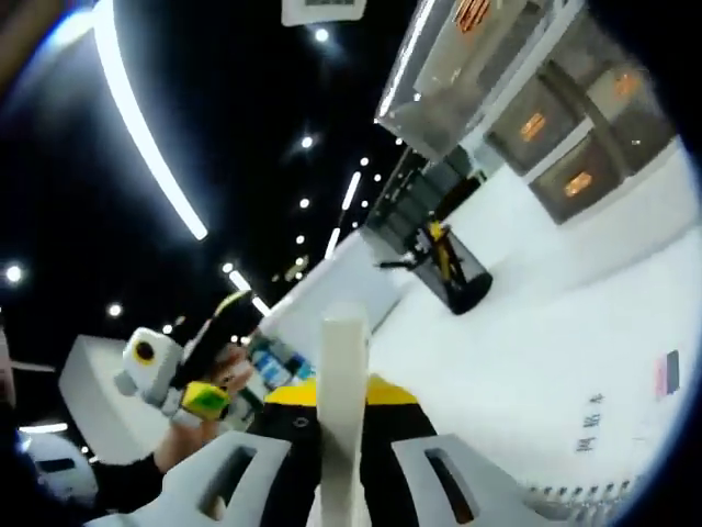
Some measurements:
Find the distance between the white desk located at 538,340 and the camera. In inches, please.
4.9in

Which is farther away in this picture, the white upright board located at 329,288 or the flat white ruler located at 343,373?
the white upright board

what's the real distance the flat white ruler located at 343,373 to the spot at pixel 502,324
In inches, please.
7.8in

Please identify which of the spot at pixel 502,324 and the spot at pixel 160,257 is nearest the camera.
the spot at pixel 502,324

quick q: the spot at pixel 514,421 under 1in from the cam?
no

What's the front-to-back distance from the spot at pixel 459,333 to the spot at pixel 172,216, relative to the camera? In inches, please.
73.2in

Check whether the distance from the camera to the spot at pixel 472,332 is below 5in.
no

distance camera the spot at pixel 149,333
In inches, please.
7.4in

